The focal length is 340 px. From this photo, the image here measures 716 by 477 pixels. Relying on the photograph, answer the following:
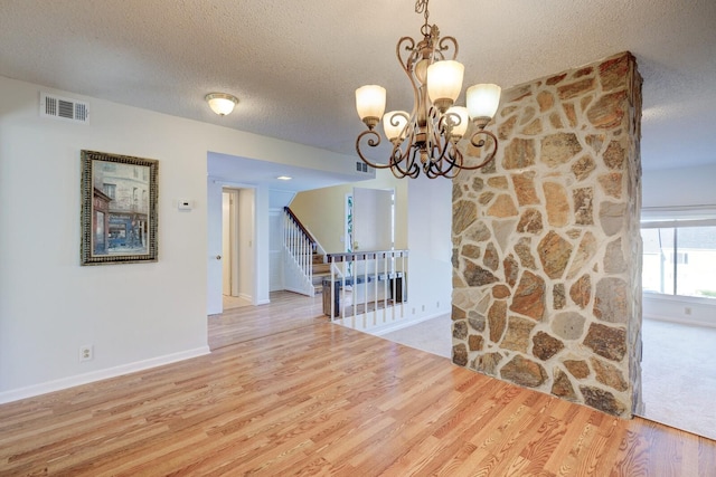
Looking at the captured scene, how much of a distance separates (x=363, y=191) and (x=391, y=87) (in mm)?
3436

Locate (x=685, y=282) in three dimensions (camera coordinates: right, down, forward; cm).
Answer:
(544, 73, 558)

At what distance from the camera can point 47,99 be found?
255cm

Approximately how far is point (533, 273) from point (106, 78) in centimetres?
345

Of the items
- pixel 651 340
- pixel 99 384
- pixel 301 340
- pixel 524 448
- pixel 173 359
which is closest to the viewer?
pixel 524 448

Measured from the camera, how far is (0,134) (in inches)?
95.0

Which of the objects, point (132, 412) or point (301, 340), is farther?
point (301, 340)

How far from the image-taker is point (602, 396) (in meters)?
2.23

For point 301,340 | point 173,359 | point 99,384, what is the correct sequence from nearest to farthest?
point 99,384, point 173,359, point 301,340

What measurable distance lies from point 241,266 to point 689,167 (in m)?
7.55

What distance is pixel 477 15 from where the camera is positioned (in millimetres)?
1721

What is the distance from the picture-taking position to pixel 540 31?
1869mm

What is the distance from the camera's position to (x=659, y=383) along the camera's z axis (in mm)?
3369

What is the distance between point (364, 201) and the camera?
600cm

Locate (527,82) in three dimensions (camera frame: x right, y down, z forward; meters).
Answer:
(1.27, -1.18, 2.52)

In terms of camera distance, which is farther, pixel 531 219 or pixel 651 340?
pixel 651 340

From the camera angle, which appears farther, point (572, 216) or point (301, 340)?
point (301, 340)

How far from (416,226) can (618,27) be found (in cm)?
390

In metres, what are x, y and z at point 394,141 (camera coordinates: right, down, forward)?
(0.19, -0.52, 1.79)

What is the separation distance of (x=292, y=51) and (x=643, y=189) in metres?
6.40

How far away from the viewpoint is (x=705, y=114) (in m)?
3.12

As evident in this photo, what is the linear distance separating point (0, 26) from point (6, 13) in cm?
16

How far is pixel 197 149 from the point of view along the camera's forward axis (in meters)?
3.34
